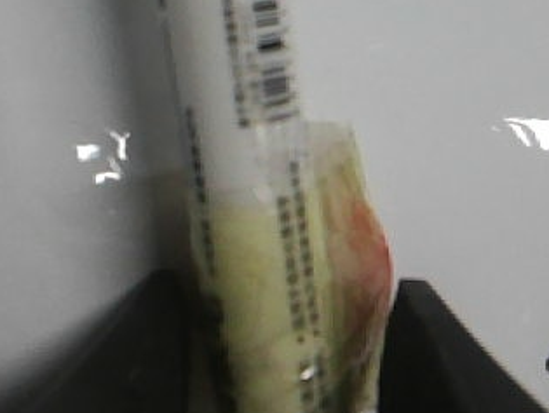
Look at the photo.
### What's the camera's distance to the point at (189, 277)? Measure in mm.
124mm

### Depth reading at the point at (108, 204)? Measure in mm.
121mm

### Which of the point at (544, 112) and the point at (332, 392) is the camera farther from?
the point at (544, 112)

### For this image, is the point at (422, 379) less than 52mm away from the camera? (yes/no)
no

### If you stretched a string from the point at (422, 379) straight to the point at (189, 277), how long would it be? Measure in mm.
35mm

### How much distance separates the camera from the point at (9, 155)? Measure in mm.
116mm

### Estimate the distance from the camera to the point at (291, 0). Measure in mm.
123mm

